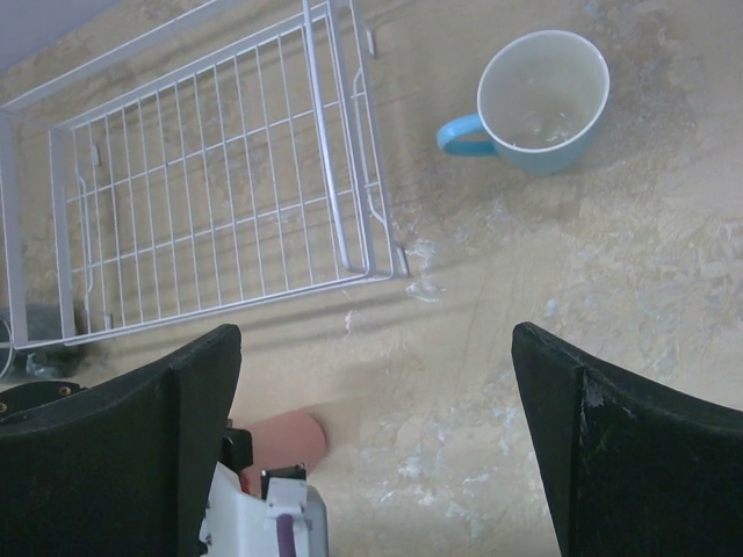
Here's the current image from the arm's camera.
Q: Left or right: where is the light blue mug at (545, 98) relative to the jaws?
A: Right.
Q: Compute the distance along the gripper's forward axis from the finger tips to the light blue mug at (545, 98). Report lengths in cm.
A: 27.1 centimeters.
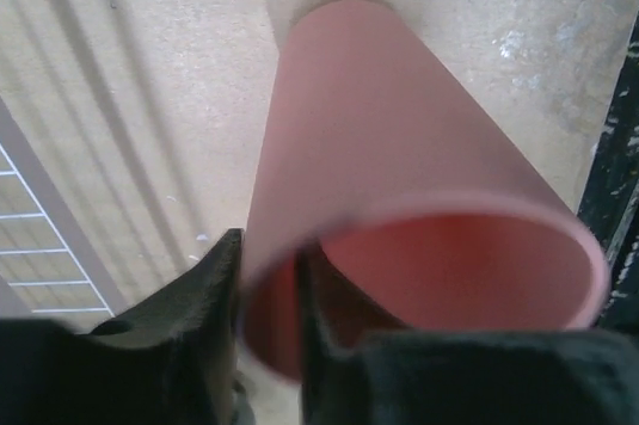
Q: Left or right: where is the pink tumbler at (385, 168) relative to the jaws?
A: Right.
